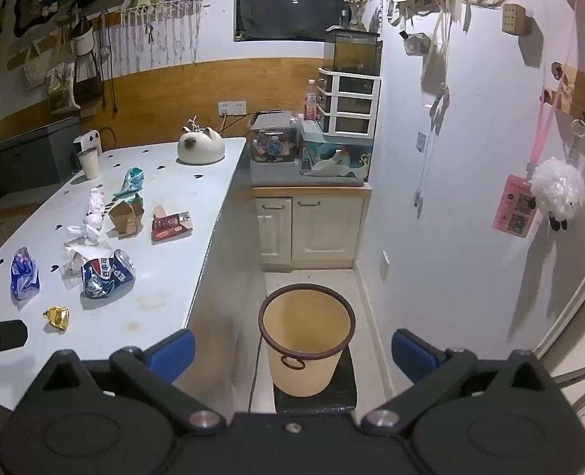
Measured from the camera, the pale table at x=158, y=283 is 50 centimeters away.
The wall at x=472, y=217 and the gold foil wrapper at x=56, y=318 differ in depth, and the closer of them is the gold foil wrapper.
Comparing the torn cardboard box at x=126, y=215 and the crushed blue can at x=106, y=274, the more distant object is the torn cardboard box.
